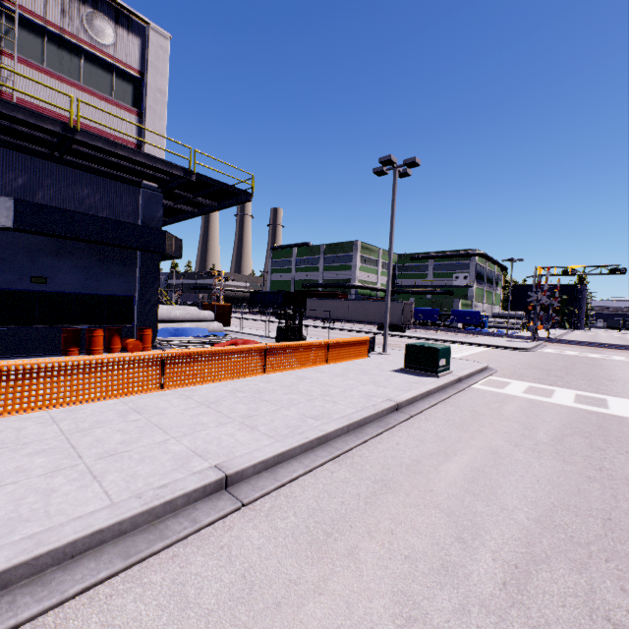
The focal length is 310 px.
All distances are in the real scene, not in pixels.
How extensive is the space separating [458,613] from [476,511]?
5.59 ft

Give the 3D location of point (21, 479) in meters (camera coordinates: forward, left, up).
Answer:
(3.92, 3.66, -2.05)

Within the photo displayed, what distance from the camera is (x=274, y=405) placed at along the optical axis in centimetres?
732

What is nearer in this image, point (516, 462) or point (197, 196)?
point (516, 462)

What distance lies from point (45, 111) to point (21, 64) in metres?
1.53

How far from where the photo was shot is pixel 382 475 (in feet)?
16.4

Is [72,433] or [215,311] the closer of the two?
[72,433]

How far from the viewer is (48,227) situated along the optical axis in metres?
11.3

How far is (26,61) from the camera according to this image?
11.6 m

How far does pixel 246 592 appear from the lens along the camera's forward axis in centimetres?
285

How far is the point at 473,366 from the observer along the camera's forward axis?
47.7ft

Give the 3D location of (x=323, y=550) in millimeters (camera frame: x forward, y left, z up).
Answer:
(3383, -100, -2542)

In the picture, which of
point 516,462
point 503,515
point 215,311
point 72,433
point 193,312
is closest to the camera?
point 503,515

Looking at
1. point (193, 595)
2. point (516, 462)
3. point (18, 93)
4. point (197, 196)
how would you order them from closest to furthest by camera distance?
1. point (193, 595)
2. point (516, 462)
3. point (18, 93)
4. point (197, 196)

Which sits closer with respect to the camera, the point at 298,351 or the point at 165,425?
the point at 165,425

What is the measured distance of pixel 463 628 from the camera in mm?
2629

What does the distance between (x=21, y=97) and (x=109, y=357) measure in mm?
11783

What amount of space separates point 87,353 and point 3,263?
4248mm

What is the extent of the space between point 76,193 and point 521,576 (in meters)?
17.2

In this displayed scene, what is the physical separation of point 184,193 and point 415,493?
16554mm

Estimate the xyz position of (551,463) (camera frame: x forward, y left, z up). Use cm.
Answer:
(573, -433, -271)

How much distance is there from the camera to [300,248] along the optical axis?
67875 millimetres

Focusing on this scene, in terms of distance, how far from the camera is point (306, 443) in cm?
546
